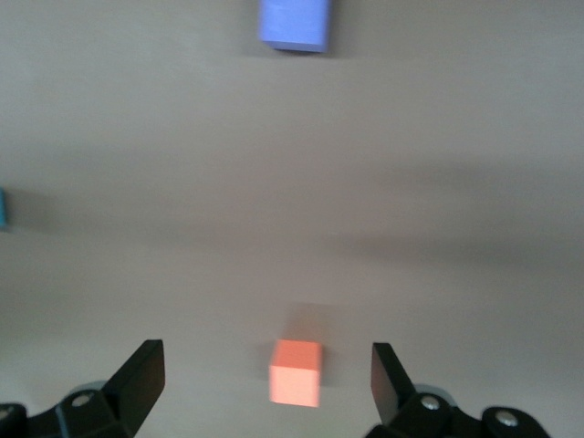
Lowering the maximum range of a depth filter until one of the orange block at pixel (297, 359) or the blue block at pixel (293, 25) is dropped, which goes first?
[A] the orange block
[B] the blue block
A
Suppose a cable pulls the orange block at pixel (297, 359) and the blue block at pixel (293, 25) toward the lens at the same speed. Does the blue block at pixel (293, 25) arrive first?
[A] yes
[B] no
A
